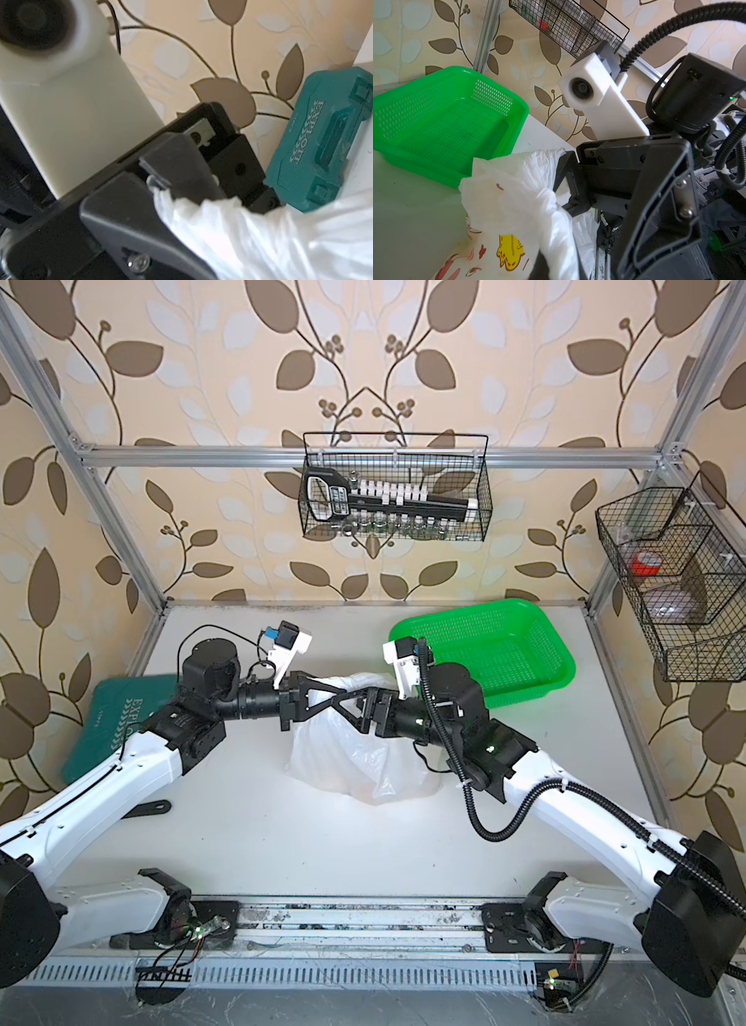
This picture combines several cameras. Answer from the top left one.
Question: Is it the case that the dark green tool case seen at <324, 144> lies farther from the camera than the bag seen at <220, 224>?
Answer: Yes

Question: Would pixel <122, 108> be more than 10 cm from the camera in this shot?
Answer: Yes

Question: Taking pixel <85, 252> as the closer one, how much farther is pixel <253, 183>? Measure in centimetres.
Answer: 3.3 cm

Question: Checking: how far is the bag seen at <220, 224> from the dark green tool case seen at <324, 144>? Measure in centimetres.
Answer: 51.3 cm

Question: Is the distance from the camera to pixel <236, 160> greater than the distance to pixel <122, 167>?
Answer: Yes

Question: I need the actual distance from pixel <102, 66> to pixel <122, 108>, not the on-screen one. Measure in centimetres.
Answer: 1.7 cm

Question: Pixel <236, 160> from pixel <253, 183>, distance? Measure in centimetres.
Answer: 1.5 cm

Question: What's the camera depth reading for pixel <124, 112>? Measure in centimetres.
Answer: 15.3 cm

